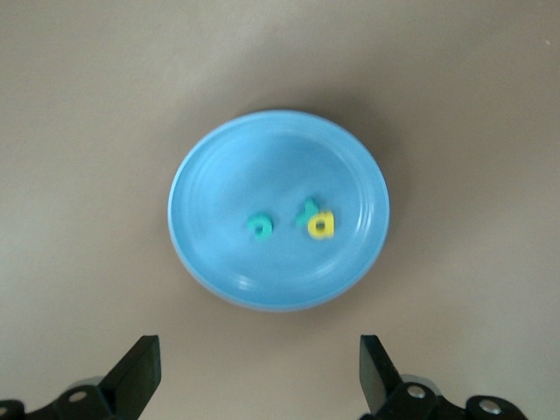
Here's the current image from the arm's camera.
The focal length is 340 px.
Pick the nearer of the spot at (247, 384) and the blue plate near (211, 165).
the blue plate near (211, 165)
Pick the nearer of the spot at (38, 265) and the spot at (50, 139).
the spot at (50, 139)
Pick the nearer of the spot at (147, 17) and the spot at (435, 219).
the spot at (147, 17)
Depth reading at the spot at (27, 228)?
around 12.7 inches
how far the spot at (27, 228) from the blue plate near (211, 165)
around 7.6 inches
